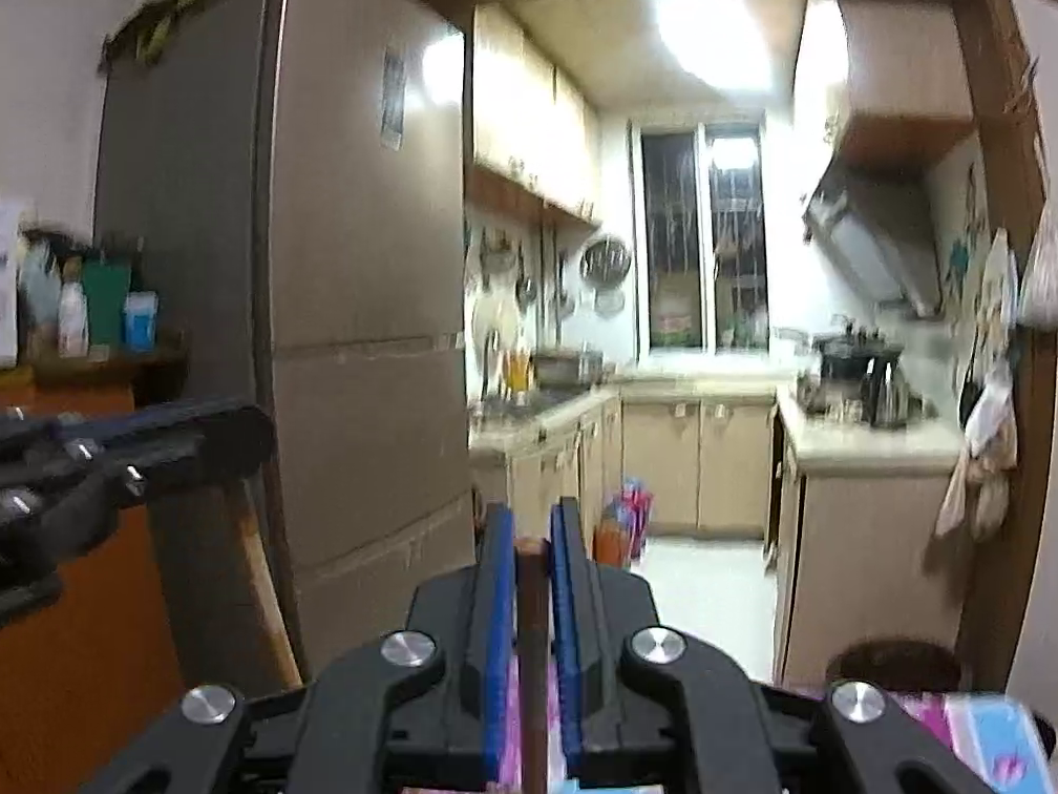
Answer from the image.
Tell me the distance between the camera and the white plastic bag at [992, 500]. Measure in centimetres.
117.8
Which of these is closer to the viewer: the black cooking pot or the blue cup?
blue cup
